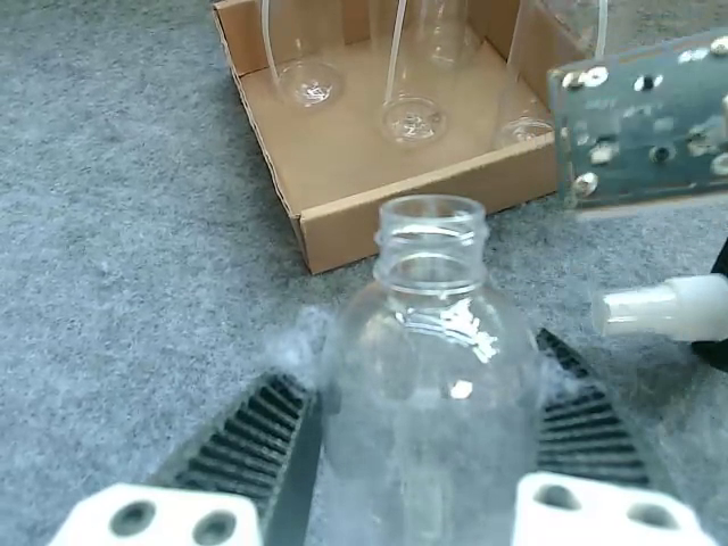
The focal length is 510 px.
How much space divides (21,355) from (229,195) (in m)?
0.110

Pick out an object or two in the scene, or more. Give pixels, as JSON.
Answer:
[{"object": "cardboard box", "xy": [393, 208]}, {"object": "clear bottle", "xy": [425, 375]}]

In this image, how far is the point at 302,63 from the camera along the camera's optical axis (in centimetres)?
29.2

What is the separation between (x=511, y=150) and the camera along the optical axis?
20.2cm

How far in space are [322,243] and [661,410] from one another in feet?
0.457

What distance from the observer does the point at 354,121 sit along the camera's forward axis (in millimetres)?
271

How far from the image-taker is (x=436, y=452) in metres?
0.094

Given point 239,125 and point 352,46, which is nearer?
point 239,125

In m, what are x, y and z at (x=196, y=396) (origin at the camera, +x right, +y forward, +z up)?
(-0.064, 0.197, -0.047)

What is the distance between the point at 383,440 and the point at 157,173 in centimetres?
21.2

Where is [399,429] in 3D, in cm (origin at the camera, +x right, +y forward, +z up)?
(0.7, 9.4, -2.9)

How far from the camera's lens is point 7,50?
0.322 m

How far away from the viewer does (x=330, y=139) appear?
26.5cm

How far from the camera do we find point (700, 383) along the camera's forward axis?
7.53 inches

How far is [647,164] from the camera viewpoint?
0.126 metres

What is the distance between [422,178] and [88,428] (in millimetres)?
156

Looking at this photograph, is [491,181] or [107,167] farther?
[107,167]

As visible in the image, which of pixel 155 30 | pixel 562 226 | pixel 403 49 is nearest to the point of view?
pixel 562 226
